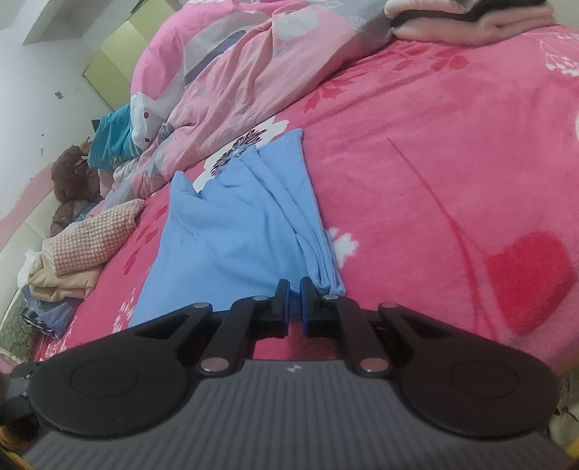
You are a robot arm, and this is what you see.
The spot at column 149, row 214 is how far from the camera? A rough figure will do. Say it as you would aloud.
six hundred twenty-six millimetres
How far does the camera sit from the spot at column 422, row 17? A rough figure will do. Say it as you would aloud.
three hundred nineteen millimetres
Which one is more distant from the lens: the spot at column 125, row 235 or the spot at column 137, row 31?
the spot at column 137, row 31
